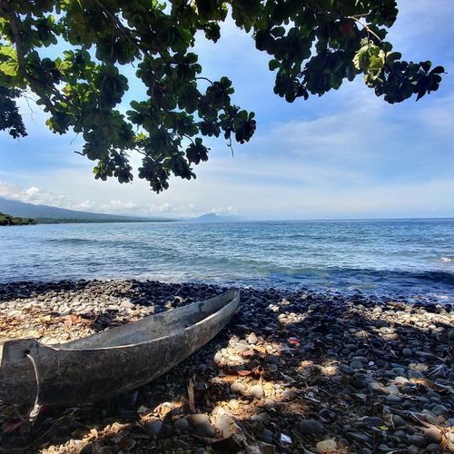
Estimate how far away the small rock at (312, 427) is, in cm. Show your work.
Opposite edges: (298, 426), (323, 427)
True span ≈ 27.4 cm
Span in pixels = √((323 - 298)² + (427 - 426)²) = 25 px
Focal length ≈ 290 px
Depth = focal length · true span / span in pixels = 290 · 27.4 / 25 = 317.8 cm
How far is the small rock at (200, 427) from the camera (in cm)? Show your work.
Opposite edges: (190, 426), (213, 426)
True span ≈ 25.1 cm
Span in pixels = 213 - 190 = 23 px
Depth = focal length · true span / span in pixels = 290 · 25.1 / 23 = 316.5 cm
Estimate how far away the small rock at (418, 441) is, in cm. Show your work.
Opposite edges: (407, 440), (426, 440)
True span ≈ 19.9 cm
Span in pixels = 426 - 407 = 19 px
Depth = focal length · true span / span in pixels = 290 · 19.9 / 19 = 303.7 cm
